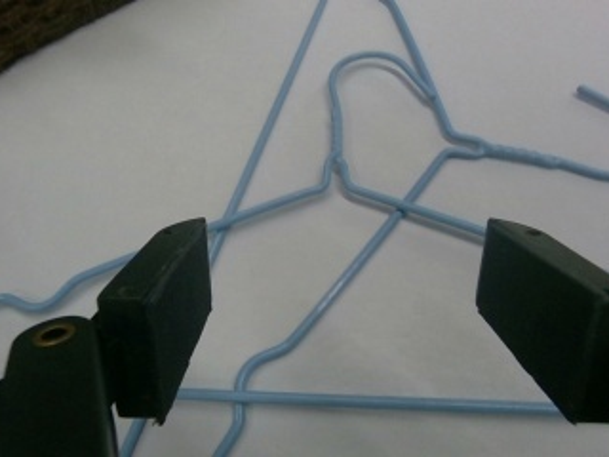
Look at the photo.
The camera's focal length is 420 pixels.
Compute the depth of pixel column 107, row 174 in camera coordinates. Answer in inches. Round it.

9in

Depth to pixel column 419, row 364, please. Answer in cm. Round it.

17cm

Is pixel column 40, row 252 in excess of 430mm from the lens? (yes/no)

no

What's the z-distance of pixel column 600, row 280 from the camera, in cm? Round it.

7cm

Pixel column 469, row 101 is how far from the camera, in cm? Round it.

23cm

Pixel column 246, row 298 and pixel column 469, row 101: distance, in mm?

164mm

